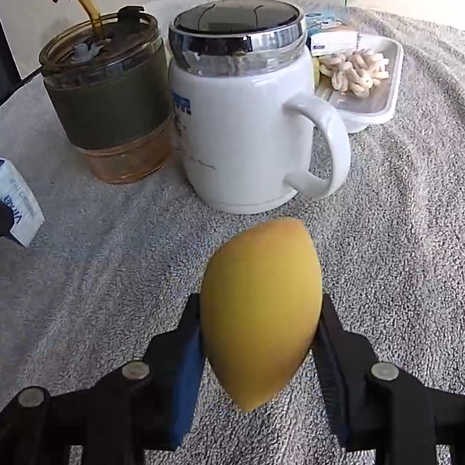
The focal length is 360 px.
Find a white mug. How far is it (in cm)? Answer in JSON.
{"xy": [242, 130], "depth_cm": 18.6}
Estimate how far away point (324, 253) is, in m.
0.214
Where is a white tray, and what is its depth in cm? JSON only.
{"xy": [385, 104], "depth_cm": 26.6}
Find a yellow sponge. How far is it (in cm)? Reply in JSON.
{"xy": [261, 283], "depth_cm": 9.6}
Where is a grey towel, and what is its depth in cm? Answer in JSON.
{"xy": [453, 247], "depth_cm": 21.0}
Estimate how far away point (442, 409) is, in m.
0.067
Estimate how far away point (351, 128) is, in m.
0.281
